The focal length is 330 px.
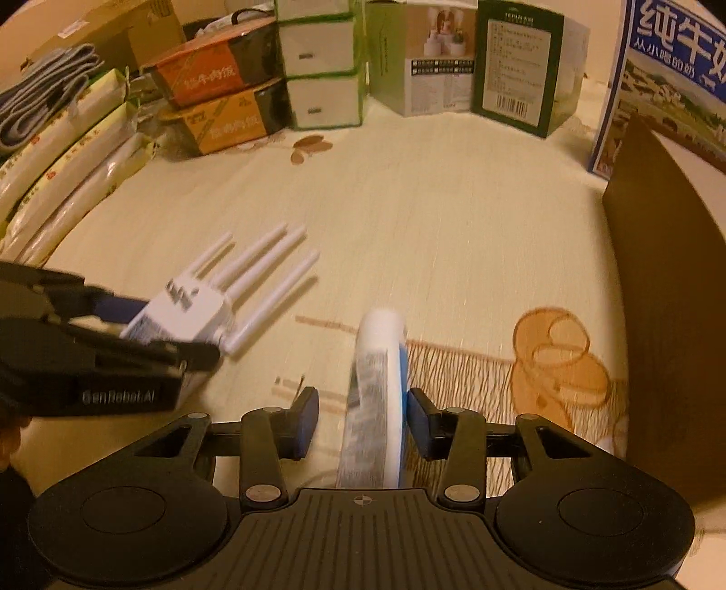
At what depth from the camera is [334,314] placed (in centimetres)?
22.7

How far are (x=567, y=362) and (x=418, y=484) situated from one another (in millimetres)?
126

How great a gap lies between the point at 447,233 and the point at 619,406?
0.19 metres

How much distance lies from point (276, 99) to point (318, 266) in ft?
1.00

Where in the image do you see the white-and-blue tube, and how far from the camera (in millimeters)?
(377, 390), 133 millimeters

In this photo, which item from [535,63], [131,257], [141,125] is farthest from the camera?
[141,125]

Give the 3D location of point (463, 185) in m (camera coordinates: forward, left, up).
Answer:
(0.320, -0.104, 0.132)

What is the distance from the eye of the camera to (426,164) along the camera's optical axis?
349mm

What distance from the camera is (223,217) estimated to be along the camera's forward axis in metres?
0.31

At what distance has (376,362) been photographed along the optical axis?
141 millimetres

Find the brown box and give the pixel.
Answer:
(672,318)

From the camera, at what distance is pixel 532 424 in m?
0.08

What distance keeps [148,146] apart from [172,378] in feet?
1.79

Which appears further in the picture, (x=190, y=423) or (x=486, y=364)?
(x=486, y=364)

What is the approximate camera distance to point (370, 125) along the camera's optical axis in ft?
1.39

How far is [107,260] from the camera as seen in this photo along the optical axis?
0.29m

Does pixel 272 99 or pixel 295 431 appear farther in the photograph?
pixel 272 99

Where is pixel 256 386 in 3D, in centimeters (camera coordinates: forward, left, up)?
(19.8, 6.4, -4.4)

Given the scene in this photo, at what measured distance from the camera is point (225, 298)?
194 millimetres
